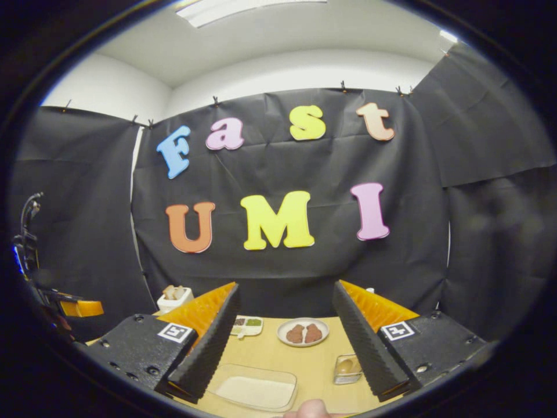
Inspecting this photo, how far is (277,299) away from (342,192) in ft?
2.302

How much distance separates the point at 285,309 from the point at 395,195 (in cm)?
88.6

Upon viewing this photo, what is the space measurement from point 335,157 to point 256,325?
0.992 meters

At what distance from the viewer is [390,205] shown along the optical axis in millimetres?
815

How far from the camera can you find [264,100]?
3.183ft

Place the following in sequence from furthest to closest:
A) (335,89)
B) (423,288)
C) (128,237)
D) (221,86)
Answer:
(221,86)
(335,89)
(128,237)
(423,288)

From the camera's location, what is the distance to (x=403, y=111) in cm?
82.7

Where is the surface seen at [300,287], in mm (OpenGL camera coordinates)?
(107, -445, -849)

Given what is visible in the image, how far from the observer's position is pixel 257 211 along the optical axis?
927mm

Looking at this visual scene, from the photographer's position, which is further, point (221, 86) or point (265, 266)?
point (221, 86)

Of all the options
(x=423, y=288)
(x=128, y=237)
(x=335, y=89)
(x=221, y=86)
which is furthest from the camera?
(x=221, y=86)

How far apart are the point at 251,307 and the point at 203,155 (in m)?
0.990

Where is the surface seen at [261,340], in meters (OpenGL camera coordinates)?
(-0.069, -0.574, -0.544)

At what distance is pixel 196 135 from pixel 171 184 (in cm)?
36.5

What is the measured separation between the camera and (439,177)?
738 millimetres

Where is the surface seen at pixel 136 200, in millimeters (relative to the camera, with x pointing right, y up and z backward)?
(-844, 62, -863)

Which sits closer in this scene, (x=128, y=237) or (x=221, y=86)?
(x=128, y=237)

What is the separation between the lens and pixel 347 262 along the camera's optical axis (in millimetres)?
821

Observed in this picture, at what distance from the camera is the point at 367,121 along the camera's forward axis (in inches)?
34.93

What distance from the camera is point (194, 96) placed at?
1213 mm

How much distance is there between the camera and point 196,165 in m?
0.951

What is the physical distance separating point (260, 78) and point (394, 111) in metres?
1.035

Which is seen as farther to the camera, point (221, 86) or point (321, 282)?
point (221, 86)
